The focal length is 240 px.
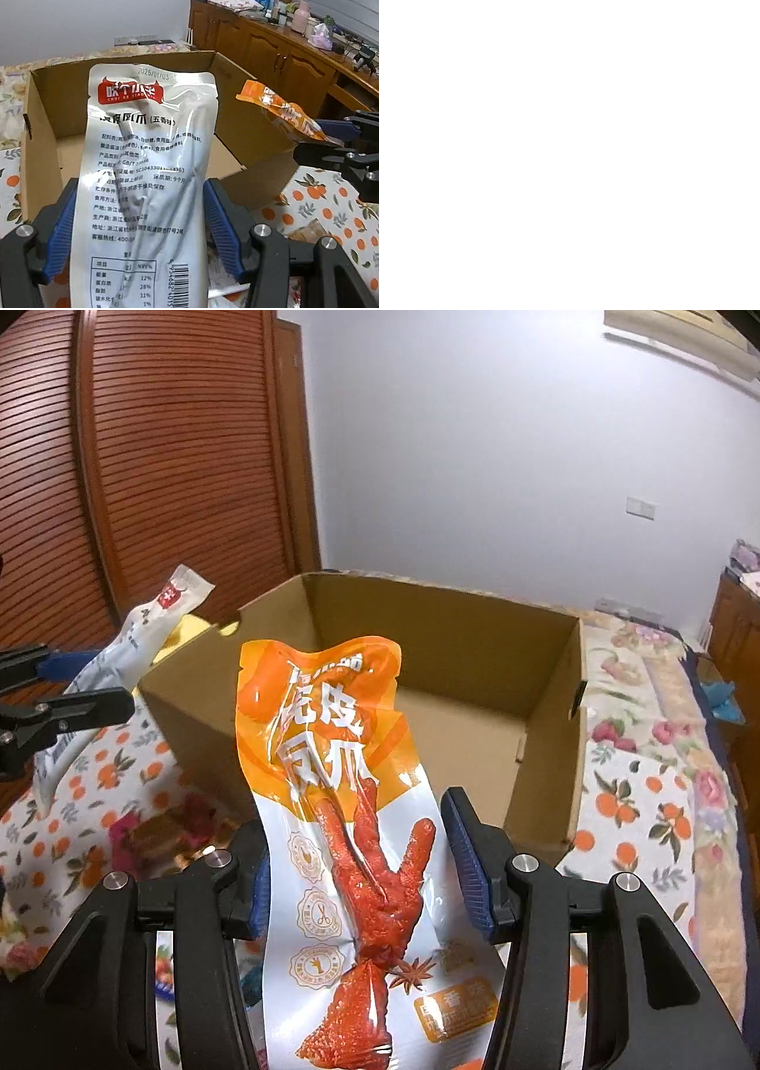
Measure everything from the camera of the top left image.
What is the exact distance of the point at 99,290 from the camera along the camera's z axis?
0.084 m

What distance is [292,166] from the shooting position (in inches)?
10.79

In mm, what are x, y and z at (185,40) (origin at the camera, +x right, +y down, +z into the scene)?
(-13, -1149, 2254)

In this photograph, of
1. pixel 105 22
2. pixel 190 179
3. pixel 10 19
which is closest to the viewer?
pixel 190 179

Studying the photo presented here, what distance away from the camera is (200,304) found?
3.69 inches

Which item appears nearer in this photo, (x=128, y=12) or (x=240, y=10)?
(x=240, y=10)

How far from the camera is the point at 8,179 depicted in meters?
0.263

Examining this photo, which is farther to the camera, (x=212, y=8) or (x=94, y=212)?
(x=212, y=8)

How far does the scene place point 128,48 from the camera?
4.366 feet

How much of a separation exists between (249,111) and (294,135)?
175mm

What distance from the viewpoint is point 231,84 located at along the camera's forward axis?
1.208 ft

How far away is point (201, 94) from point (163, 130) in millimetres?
33

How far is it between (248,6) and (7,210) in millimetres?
1922

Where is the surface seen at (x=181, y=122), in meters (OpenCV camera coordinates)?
(-0.004, -0.016, 0.120)

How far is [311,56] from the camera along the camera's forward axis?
47.86 inches

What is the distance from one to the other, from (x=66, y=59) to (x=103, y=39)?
86.0cm

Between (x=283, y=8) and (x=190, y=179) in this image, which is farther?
(x=283, y=8)

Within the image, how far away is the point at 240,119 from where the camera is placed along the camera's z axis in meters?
0.368

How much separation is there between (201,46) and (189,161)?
2.231 metres

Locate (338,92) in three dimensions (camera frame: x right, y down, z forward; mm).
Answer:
(859, -303, 1140)

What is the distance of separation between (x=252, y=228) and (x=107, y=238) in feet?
0.193

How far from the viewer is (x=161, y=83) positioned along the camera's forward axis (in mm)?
128

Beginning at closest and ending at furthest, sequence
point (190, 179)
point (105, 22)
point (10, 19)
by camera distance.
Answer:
point (190, 179) < point (10, 19) < point (105, 22)
